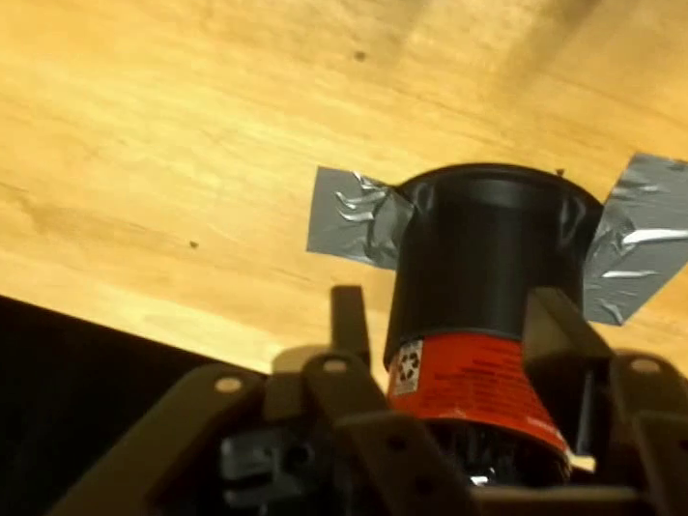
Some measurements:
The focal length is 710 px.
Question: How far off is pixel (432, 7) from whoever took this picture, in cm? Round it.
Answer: 22 cm

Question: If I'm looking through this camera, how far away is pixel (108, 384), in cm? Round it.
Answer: 68 cm

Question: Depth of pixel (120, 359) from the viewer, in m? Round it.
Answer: 0.69 m

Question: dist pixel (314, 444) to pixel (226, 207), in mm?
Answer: 235 mm

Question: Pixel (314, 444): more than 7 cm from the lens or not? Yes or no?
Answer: Yes

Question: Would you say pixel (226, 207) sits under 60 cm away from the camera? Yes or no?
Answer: Yes

